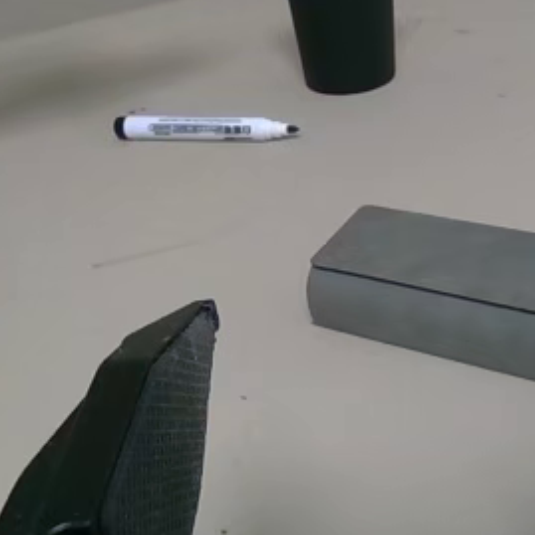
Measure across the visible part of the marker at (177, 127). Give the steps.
True span ≈ 11.3 cm
Opposite edges: (114, 127), (295, 127)
Span in the image = 295 - 114 = 181 px
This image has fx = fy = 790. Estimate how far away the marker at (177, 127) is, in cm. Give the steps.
Distance = focal length × true span / span in the image = 790 × 11.3 / 181 = 49.3 cm
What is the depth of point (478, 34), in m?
0.582
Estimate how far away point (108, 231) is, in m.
0.383
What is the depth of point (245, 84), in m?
0.538
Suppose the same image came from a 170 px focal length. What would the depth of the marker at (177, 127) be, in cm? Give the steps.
Distance = focal length × true span / span in the image = 170 × 11.3 / 181 = 10.6 cm
